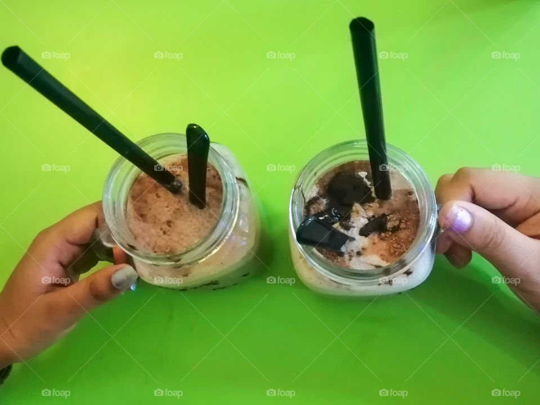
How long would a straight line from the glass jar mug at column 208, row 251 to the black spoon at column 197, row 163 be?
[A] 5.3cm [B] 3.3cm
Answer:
A
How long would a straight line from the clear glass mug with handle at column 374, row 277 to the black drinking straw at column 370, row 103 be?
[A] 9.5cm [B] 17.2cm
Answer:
A
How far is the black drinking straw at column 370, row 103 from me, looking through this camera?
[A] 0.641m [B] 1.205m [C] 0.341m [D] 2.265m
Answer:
C
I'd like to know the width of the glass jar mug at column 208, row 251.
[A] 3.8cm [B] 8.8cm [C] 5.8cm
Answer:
B
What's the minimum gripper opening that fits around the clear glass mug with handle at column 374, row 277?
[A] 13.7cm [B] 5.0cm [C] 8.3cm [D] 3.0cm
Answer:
C
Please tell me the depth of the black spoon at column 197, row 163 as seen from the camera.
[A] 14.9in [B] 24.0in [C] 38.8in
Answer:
A
